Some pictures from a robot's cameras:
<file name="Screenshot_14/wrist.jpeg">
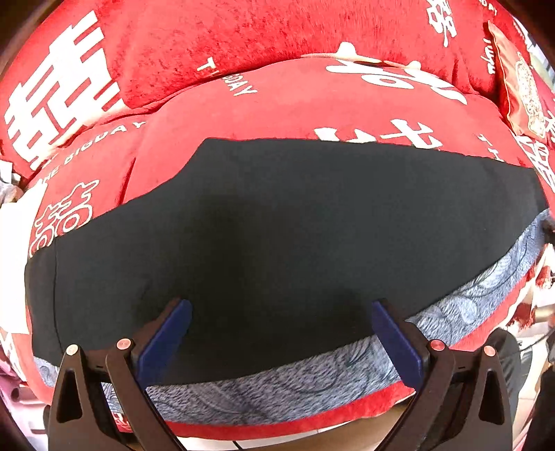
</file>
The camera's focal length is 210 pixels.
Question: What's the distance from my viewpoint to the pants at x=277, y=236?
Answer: 134 mm

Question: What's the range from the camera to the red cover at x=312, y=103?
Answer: 230 mm

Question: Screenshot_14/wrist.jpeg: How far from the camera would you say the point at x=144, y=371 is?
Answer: 56 mm

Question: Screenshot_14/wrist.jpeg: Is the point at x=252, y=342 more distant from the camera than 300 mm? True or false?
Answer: false

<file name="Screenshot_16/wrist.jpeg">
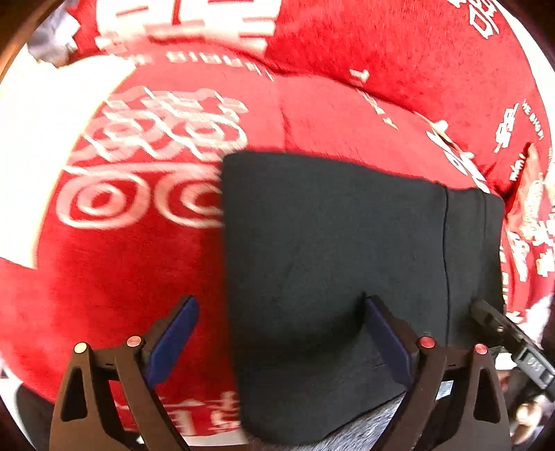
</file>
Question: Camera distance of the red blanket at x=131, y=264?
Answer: 120 mm

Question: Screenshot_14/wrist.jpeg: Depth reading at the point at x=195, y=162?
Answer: 155 mm

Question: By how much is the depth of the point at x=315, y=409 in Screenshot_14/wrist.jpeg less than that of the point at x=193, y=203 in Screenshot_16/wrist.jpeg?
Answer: 53 mm

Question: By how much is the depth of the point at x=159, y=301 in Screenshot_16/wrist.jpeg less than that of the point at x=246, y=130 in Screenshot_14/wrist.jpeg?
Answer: 87 mm

